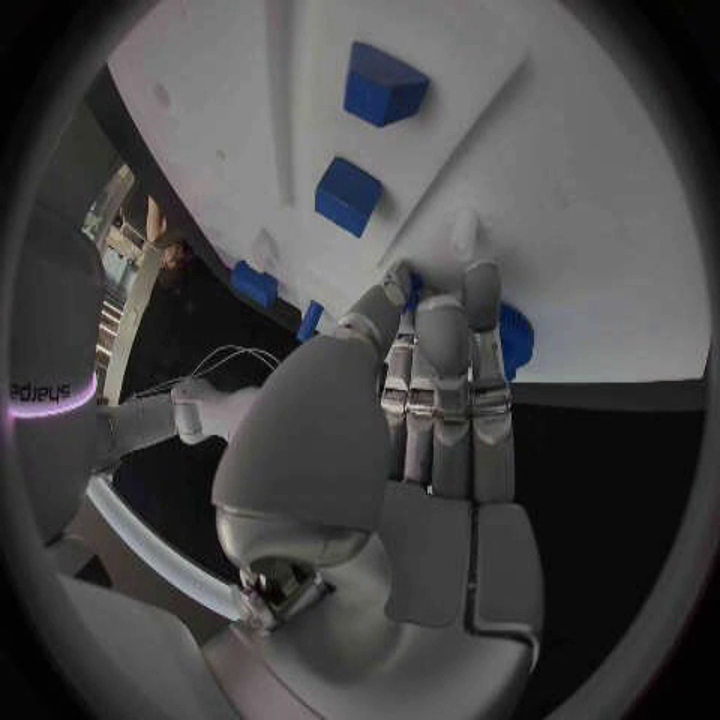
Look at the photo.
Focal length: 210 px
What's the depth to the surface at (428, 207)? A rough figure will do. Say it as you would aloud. eight centimetres
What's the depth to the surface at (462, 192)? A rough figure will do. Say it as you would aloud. six centimetres
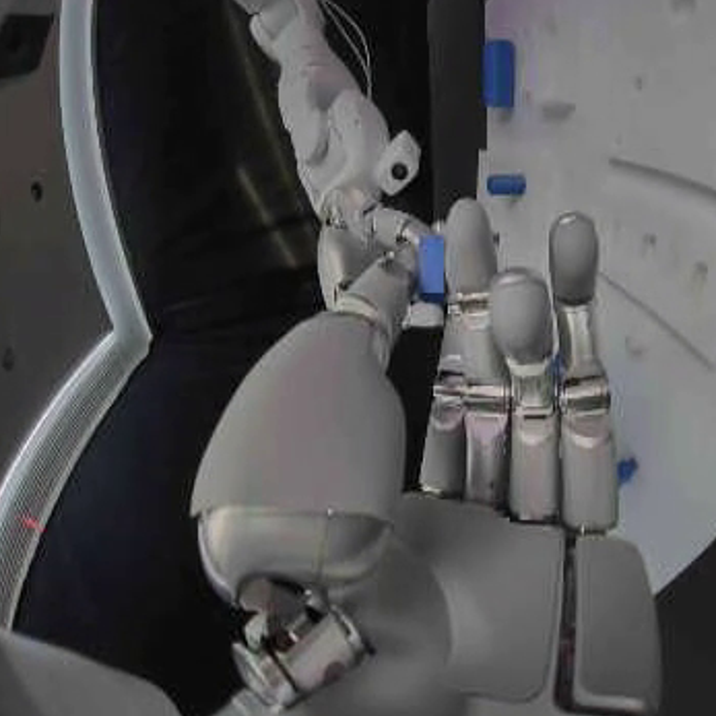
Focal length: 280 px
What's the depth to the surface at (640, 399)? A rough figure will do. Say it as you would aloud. twelve centimetres
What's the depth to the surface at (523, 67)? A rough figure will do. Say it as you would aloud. seventeen centimetres
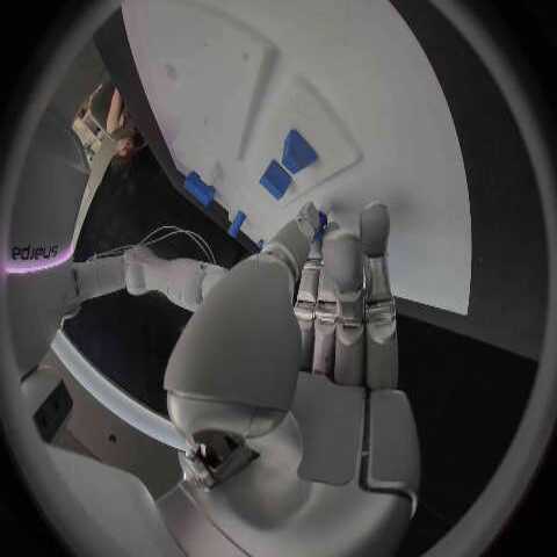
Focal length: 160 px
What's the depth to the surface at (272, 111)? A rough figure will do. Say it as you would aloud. eight centimetres
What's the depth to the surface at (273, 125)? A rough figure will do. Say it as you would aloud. nine centimetres
